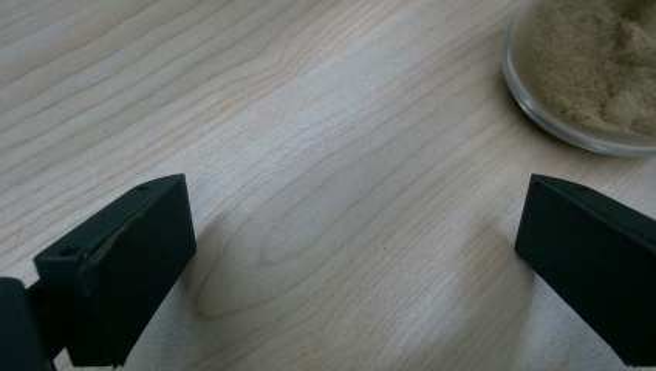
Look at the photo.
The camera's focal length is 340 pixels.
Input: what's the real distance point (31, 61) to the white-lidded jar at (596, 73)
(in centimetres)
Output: 19.4 cm
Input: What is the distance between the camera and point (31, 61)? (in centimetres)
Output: 12.8 cm
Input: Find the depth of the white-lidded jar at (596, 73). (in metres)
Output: 0.095 m
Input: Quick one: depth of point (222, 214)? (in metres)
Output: 0.103 m
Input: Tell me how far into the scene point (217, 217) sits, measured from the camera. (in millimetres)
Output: 103 mm
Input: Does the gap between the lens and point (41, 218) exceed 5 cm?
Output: Yes
